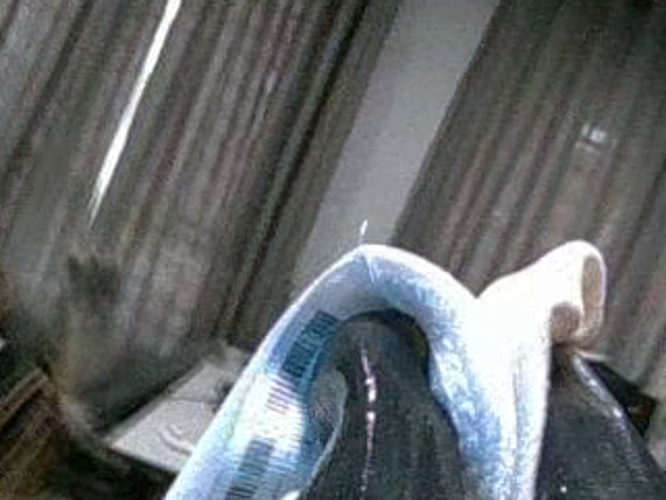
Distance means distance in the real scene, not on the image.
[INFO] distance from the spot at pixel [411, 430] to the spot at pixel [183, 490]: 6 centimeters
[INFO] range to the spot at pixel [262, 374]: 11 centimeters
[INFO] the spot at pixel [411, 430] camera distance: 7 centimeters
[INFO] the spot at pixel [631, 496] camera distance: 6 centimeters
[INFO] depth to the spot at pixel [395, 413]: 7 centimeters
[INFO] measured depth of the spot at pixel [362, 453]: 7 centimeters
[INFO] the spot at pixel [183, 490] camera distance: 12 centimeters
